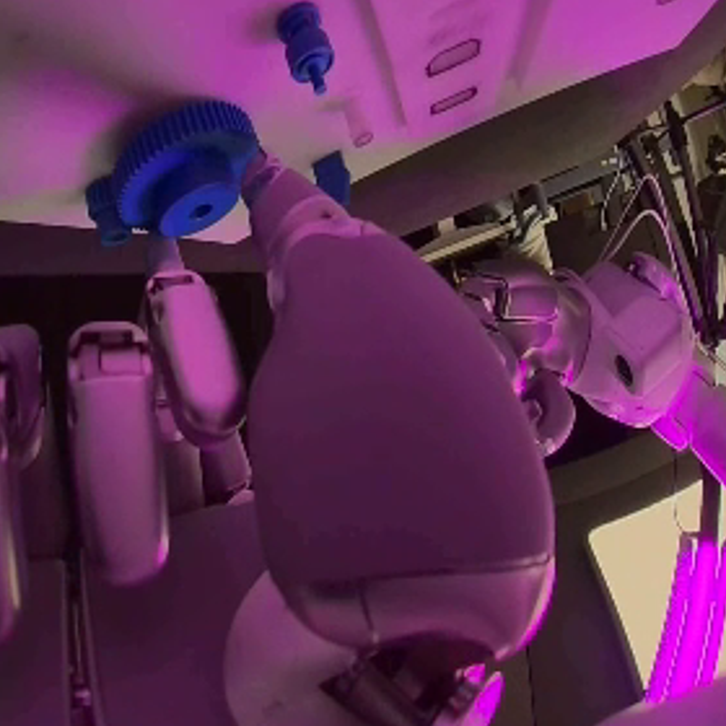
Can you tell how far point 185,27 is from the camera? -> 6.6 centimeters.
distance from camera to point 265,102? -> 11.5 centimeters.
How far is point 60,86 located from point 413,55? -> 11.9 centimeters.
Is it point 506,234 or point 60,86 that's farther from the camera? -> Point 506,234.
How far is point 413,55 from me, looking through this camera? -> 10.9 centimeters.
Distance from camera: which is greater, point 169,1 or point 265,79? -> Point 265,79.
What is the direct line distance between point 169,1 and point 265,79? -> 4.9 centimeters.
